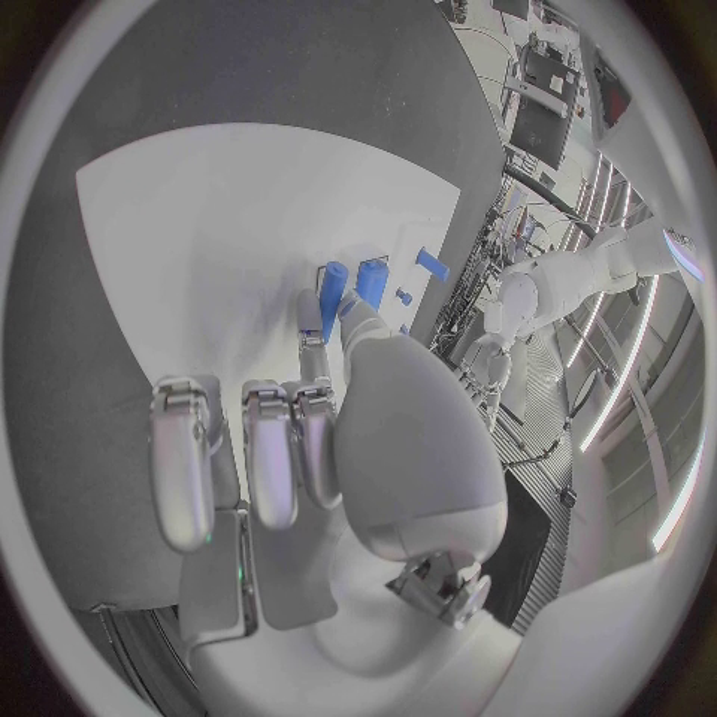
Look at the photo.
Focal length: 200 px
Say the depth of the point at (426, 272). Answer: About 0.309 metres
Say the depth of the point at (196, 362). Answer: About 0.102 metres
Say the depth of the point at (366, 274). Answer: About 0.149 metres
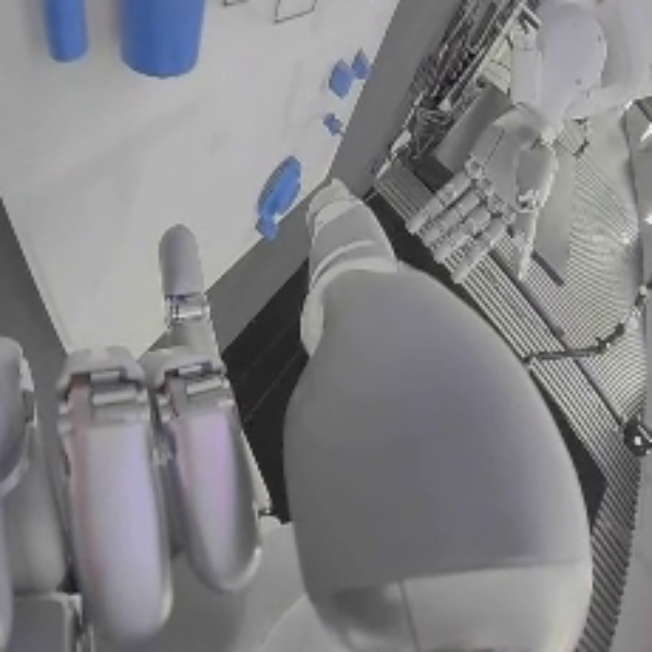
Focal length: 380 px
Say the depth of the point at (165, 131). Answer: About 0.187 metres
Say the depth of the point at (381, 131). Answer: About 0.691 metres
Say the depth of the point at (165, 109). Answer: About 0.176 metres
